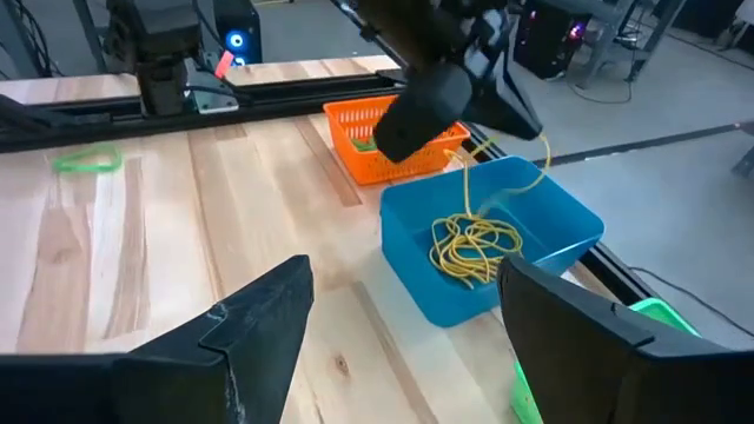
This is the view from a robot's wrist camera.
### Give the horizontal offset in the image from the fingertips to the blue basket at (561, 229). (Unit: inches)
7 inches right.

### The orange basket at (355, 116) — how far ahead of the fingertips along the approach axis? (Unit: inches)
16 inches.

### Relative to the hand, does the orange basket at (355, 116) fall on the left or right?
Left.

### The blue basket at (561, 229) — how far ahead of the fingertips along the approach axis? (Unit: inches)
10 inches.

